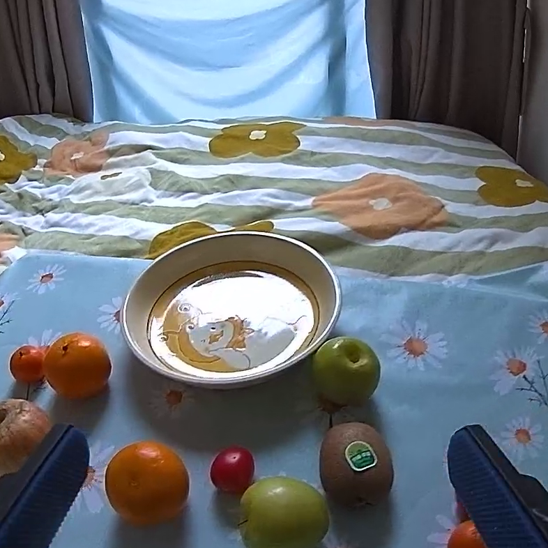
Of the two objects, the green apple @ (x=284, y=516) and the red cherry tomato @ (x=234, y=466), the one that is longer in reality is the green apple.
Vertical direction of the bowl @ (x=230, y=309) from the green apple in the frame: up
Given the location of the kiwi @ (x=354, y=460), the move that brings the green apple @ (x=284, y=516) there in camera terms is 4.5 cm right, 2.1 cm up and 3.4 cm forward.
Camera depth of the bowl @ (x=230, y=309) relative to the green apple: farther.
The side of the image the kiwi must move toward to reach the bowl @ (x=230, y=309) is the left.
Judged by distance to the camera, the red cherry tomato @ (x=234, y=466) versus the bowl @ (x=230, y=309) is closer.
Moving the red cherry tomato @ (x=234, y=466) over to the kiwi requires a horizontal shift in the frame to the right.
The bowl @ (x=230, y=309) is the target; the vertical direction the red cherry tomato @ (x=234, y=466) needs to travel in the image is up.
